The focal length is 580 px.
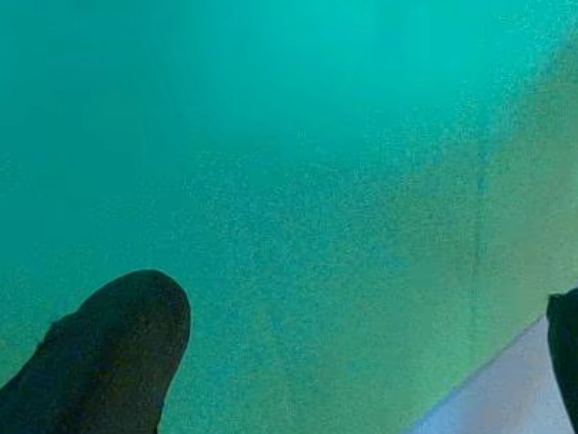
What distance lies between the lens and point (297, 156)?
18.8 cm

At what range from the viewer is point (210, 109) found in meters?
0.164

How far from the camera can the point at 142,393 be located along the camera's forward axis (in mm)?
78

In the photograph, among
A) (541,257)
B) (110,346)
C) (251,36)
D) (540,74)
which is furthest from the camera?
(541,257)

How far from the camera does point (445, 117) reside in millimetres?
223

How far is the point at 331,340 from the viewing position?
0.768ft

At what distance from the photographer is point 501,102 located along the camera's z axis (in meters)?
0.242

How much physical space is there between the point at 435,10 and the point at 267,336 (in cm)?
12.8

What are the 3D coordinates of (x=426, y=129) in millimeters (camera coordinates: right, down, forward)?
(52, -33, 219)

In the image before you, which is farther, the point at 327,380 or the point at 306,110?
the point at 327,380

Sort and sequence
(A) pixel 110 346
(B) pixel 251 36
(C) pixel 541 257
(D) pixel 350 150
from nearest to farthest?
(A) pixel 110 346
(B) pixel 251 36
(D) pixel 350 150
(C) pixel 541 257

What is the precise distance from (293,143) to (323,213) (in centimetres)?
3.1

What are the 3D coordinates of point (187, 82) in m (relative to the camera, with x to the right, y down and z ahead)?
(-0.027, -0.035, 0.157)

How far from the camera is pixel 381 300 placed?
244 millimetres

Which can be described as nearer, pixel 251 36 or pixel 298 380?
pixel 251 36

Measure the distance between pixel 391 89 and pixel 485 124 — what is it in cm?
6.3

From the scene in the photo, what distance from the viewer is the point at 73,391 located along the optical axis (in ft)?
0.213

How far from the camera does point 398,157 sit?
0.710 feet

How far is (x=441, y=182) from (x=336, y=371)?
9.2 centimetres

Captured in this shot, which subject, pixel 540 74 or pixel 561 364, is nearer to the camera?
pixel 561 364

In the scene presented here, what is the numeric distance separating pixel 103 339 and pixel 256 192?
11.2cm

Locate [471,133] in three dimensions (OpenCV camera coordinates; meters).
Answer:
(0.075, -0.034, 0.237)

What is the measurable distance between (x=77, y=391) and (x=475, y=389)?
31.9 centimetres
